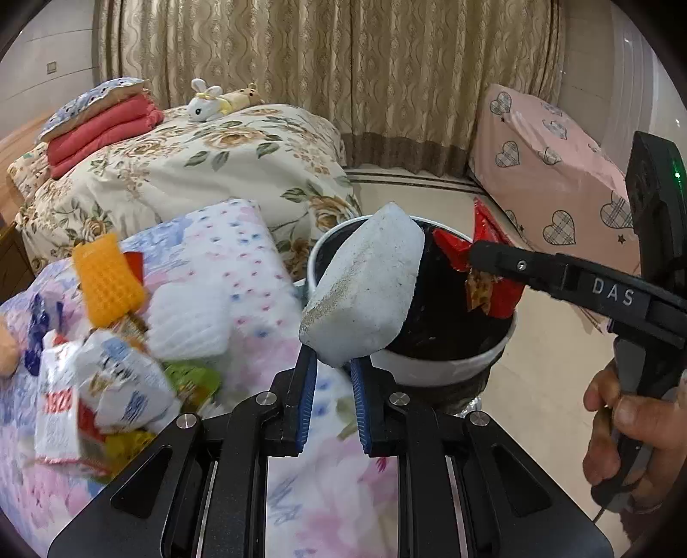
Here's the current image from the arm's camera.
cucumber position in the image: no cucumber in this image
the point at (502, 289) depth estimate: 14.6 centimetres
camera range to the point at (466, 222): 131.5 centimetres
the floral quilt near (241, 266) z-depth: 27.6 centimetres
